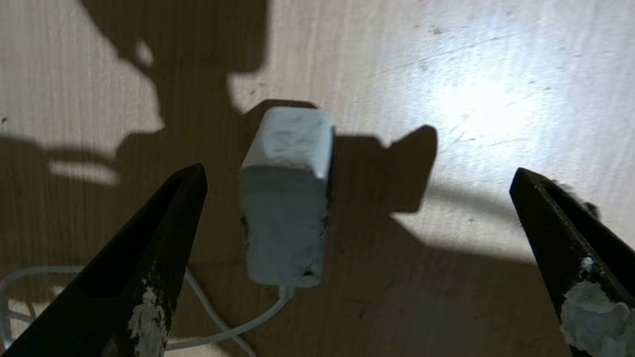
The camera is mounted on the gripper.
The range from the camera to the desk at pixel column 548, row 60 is 17 cm.
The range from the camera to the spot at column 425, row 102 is 18 cm.
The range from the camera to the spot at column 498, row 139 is 18 cm.
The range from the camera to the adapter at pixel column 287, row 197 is 14 cm.
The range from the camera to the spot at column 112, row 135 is 20 cm.
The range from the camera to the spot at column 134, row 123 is 20 cm.
